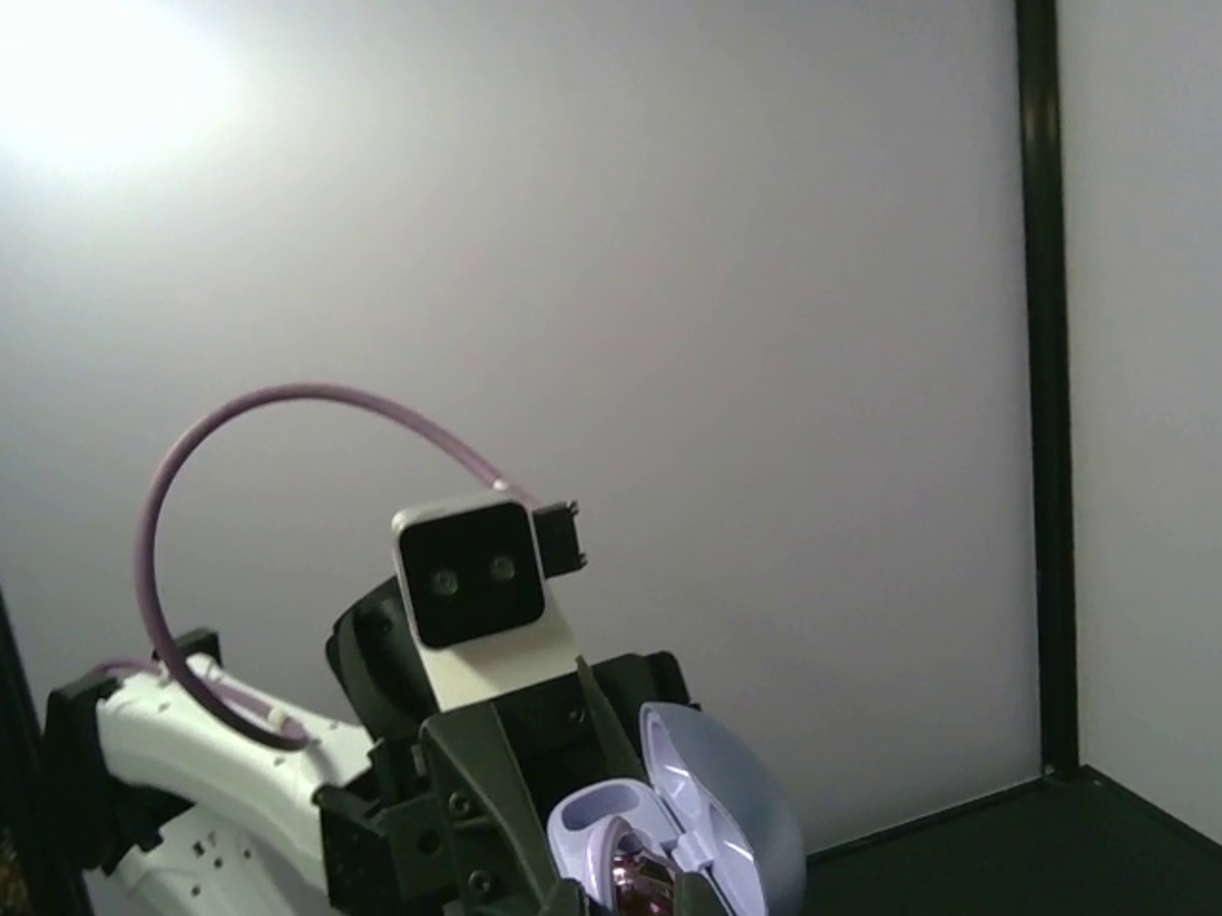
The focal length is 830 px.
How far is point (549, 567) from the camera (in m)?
0.266
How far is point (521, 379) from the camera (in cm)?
73.2
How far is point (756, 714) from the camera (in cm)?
85.4
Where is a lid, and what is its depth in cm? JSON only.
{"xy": [708, 775], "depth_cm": 16.4}
